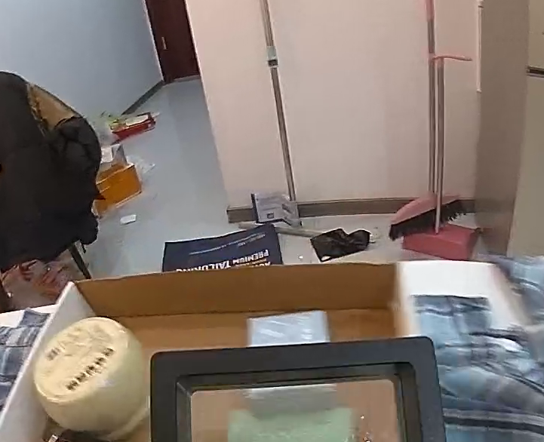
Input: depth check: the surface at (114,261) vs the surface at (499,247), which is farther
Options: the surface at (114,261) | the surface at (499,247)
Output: the surface at (114,261)
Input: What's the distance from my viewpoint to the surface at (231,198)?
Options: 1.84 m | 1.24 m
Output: 1.84 m
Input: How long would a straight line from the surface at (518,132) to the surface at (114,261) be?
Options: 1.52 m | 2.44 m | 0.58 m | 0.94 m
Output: 1.52 m
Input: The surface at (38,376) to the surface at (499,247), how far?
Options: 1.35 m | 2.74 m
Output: 1.35 m
